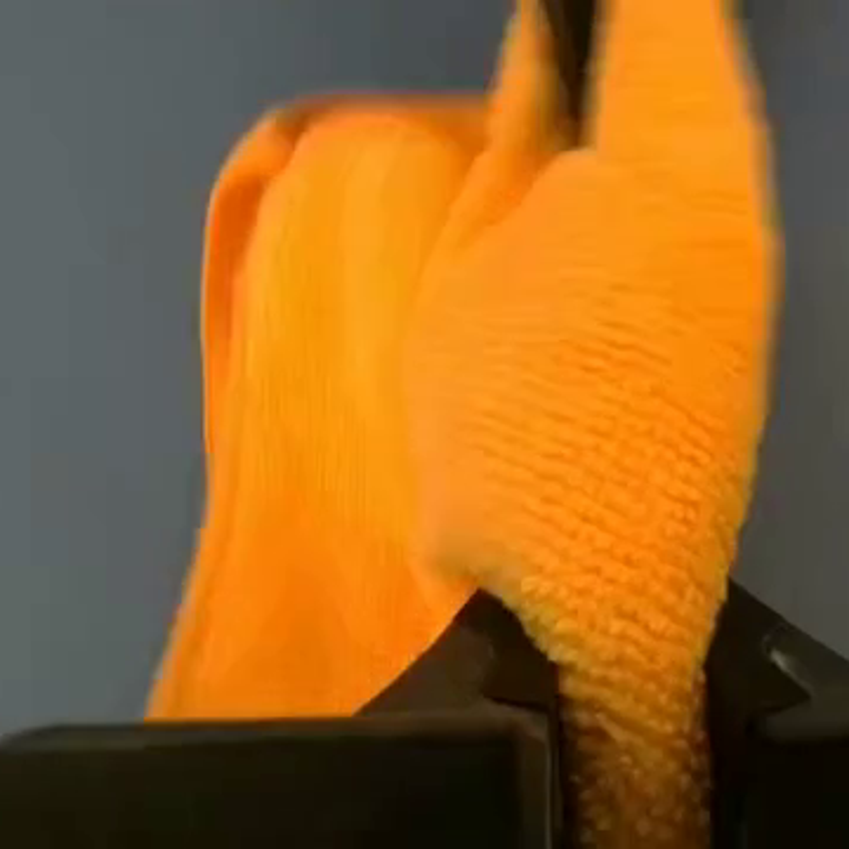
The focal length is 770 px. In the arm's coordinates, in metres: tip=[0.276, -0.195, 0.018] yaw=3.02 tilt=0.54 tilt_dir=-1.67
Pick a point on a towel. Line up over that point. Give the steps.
Towel: pixel (635, 619)
Spot straight below the gripper: (589, 567)
Error right in the image ≈ 0.001 m
Error up in the image ≈ -0.006 m
Image right, in the arm's axes = (cos(yaw), sin(yaw)) = (cos(3.02), sin(3.02)) = (-0.993, 0.121)
Image up, in the arm's axes = (-sin(yaw), cos(yaw)) = (-0.121, -0.993)
Move = error right × image right + error up × image up = 0.001 × (-0.993, 0.121) + (-0.006) × (-0.121, -0.993) = (0.000, 0.006) m
Goal = tip + move = (0.276, -0.195) + (0.000, 0.006) = (0.276, -0.189) m
Length of the move = √(0.000² + 0.006²) = 0.006 m
Lined up to begin with (within 0.02 m)? 0.006 < 0.02, so yes
